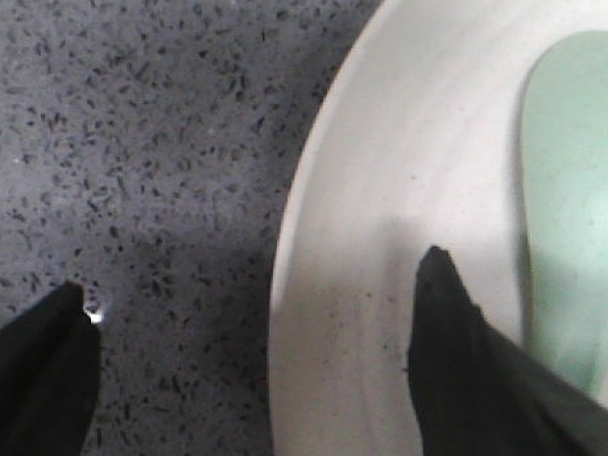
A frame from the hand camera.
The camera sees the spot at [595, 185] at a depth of 145 millimeters.
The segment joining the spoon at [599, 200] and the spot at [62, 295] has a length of 112 millimeters.
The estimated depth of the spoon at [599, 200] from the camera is 145 millimeters.
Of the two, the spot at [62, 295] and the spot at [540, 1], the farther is the spot at [540, 1].
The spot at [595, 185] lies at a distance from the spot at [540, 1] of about 43 millimeters.
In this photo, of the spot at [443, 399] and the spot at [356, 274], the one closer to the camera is the spot at [443, 399].
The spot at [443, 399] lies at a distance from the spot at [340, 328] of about 39 millimeters.
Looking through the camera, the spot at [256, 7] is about 151 millimeters away.
